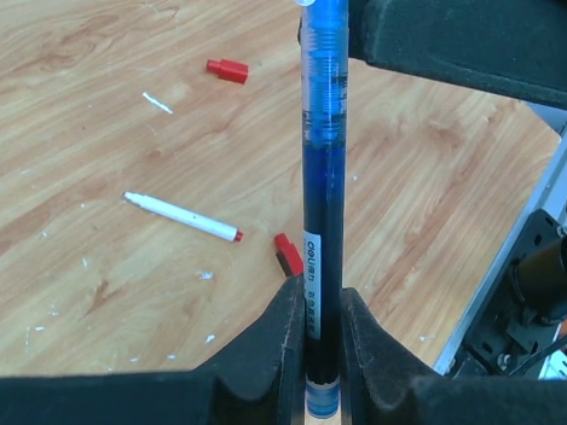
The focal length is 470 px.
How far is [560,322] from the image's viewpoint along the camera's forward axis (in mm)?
395

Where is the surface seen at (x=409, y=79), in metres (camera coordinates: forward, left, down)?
(0.506, -0.136, -0.144)

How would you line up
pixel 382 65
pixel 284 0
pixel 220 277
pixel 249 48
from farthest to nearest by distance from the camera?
pixel 284 0, pixel 249 48, pixel 220 277, pixel 382 65

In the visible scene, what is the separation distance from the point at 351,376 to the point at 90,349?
0.786 feet

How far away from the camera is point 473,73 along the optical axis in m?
0.094

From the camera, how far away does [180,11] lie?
43.3 centimetres

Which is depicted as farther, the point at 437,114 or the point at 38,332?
the point at 437,114

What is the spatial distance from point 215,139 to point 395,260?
175mm

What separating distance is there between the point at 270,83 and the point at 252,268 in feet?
0.591

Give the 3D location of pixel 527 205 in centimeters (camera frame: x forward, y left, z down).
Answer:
(47.8, -25.8, -0.7)

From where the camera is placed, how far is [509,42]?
0.313 feet

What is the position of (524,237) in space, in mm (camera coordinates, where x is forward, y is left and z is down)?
(442, -236, 24)

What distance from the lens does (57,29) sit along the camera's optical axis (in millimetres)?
378

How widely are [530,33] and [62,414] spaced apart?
10.6cm

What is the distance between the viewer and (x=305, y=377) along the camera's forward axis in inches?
4.64

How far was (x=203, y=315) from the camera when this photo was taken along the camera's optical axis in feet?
1.016

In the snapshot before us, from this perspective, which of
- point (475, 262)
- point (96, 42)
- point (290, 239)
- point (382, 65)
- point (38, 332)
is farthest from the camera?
point (475, 262)

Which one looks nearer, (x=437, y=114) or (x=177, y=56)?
(x=177, y=56)

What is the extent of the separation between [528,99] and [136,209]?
276 millimetres

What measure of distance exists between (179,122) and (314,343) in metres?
0.292

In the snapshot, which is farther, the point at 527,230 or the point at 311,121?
the point at 527,230

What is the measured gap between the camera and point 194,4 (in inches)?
17.45

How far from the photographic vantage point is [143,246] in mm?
318
